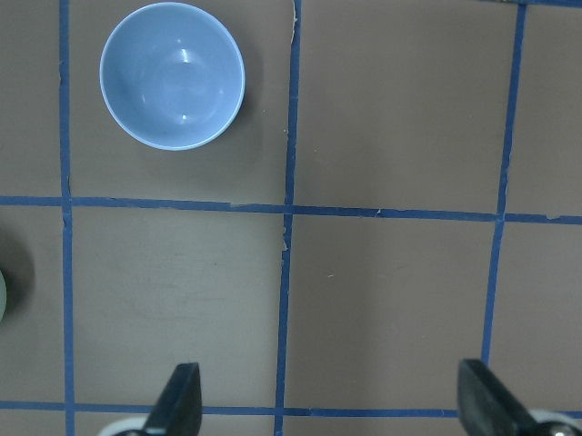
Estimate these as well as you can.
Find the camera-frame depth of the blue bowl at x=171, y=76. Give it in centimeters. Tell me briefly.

Depth: 44.0 centimetres.

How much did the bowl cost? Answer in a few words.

Can't tell from the photo.

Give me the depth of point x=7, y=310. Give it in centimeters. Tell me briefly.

It's roughly 47.0 centimetres from the lens.

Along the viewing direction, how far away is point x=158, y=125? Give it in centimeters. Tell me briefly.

43.5 centimetres, roughly.

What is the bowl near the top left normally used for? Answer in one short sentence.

It is normally used for holding food.

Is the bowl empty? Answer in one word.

Yes

